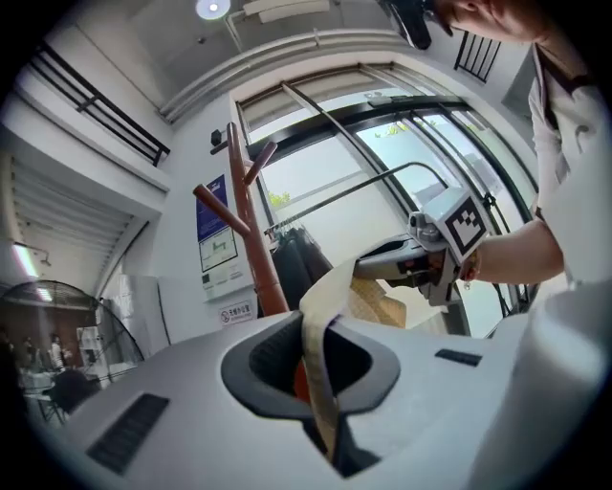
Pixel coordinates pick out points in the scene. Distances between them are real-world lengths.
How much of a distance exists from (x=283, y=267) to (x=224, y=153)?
1246 mm

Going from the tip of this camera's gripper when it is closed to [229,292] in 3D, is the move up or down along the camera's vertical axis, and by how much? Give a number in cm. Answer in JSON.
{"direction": "down", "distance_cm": 22.9}

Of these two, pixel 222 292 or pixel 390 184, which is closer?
pixel 222 292

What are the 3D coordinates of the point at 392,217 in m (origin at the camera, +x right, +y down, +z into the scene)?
(0.652, -0.174, 0.969)

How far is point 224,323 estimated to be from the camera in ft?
2.327

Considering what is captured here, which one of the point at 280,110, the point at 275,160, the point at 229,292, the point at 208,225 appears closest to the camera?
the point at 229,292

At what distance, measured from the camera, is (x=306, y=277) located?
0.366m

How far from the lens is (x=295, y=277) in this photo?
365mm

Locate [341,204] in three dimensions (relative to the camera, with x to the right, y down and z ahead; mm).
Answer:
(289, -286, 1082)

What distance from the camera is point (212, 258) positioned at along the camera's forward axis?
0.799 meters

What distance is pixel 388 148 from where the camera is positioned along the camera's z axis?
1115 mm

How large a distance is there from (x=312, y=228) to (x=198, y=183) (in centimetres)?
105.6

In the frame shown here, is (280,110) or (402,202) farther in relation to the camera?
(280,110)

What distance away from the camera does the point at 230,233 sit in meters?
0.809

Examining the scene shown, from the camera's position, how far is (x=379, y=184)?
1.031 m

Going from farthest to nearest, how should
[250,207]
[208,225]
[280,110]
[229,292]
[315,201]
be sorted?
[280,110], [315,201], [208,225], [229,292], [250,207]

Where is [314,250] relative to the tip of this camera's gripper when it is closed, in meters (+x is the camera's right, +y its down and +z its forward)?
(0.020, -0.027, 0.313)

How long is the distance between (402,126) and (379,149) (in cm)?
55.7

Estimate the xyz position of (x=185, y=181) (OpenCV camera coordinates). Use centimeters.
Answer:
(-115.6, -58.4, 111.5)

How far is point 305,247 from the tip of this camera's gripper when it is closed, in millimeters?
320

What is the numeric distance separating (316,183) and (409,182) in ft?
2.588

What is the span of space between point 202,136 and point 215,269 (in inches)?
66.11

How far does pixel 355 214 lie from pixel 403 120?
4.457 ft

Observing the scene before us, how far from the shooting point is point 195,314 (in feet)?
2.512

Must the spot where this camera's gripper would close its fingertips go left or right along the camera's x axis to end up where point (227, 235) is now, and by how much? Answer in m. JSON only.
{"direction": "left", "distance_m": 0.476}

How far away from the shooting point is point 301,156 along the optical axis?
4.358 feet

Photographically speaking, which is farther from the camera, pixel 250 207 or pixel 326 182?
pixel 326 182
